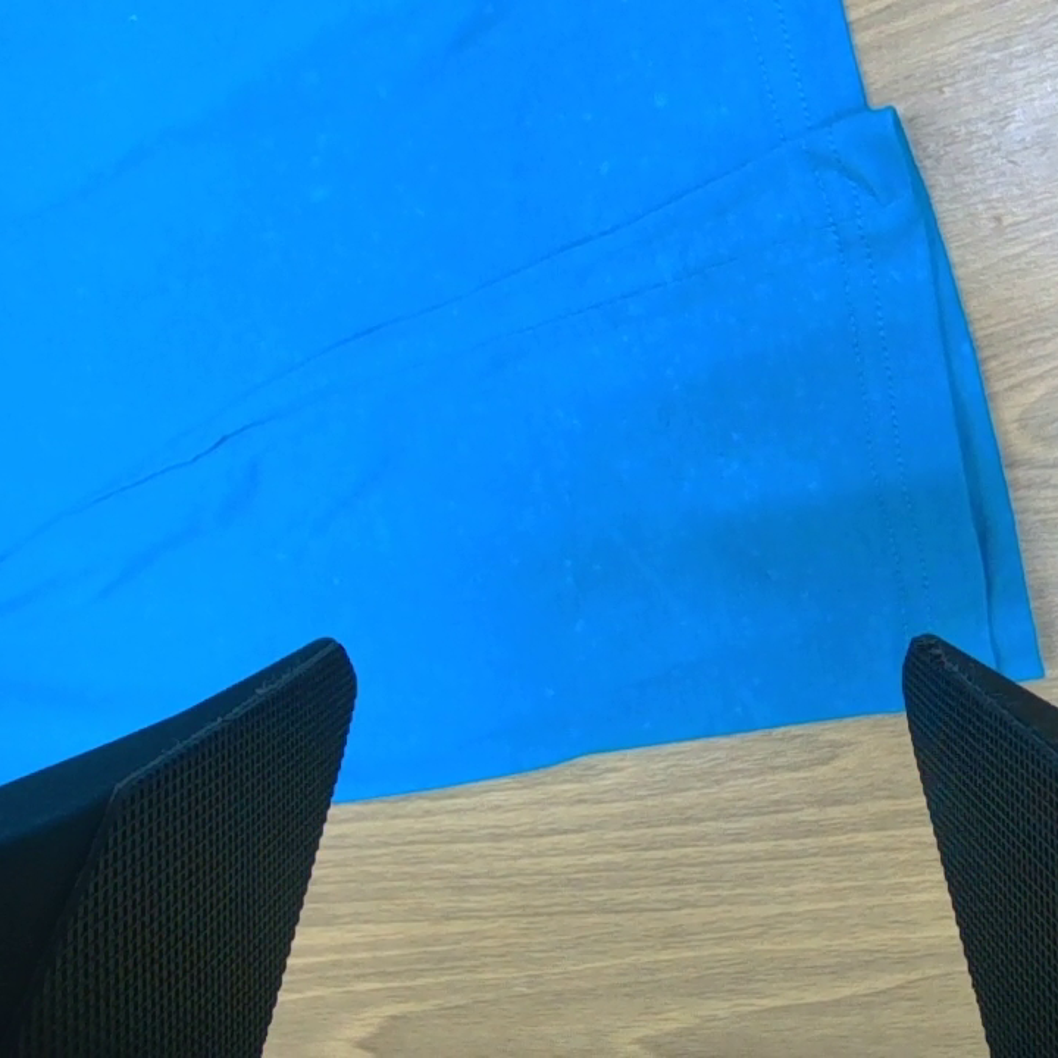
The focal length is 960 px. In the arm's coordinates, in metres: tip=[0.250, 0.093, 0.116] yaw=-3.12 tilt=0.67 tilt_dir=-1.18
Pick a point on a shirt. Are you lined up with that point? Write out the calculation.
Shirt: at (378, 332)
Spot straight below the gripper: (754, 517)
Offset right in the image ≈ -0.105 m
Offset up in the image ≈ 0.047 m
Image right, in the arm's axes = (cos(yaw), sin(yaw)) = (cos(-3.12), sin(-3.12)) = (-1.000, -0.022)
Image up, in the arm's axes = (-sin(yaw), cos(yaw)) = (0.022, -1.000)
Move = offset right × image right + offset up × image up = -0.105 × (-1.000, -0.022) + 0.047 × (0.022, -1.000) = (0.106, -0.045) m
Goal = tip + move = (0.250, 0.093) + (0.106, -0.045) = (0.356, 0.048) m
Distance to move = √(0.106² + (-0.045)²) = 0.115 m
Lined up (within 0.02 m)? 0.115 ≥ 0.02, so no
